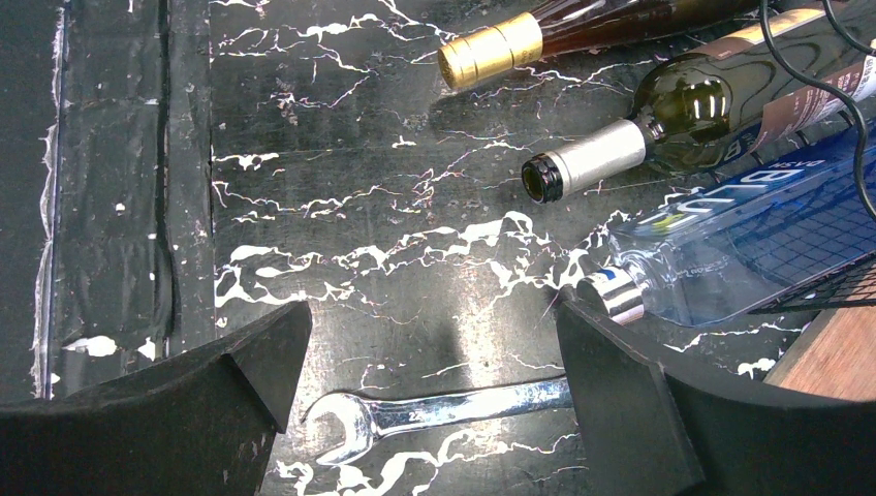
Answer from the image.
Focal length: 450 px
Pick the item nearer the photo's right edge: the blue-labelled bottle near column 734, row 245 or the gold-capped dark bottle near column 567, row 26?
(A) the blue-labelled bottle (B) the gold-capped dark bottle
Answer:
(A)
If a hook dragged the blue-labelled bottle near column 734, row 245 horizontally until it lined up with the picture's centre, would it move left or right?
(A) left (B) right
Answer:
(A)
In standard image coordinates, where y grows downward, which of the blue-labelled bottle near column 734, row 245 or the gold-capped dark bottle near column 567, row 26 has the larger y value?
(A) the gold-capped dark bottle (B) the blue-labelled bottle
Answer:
(B)
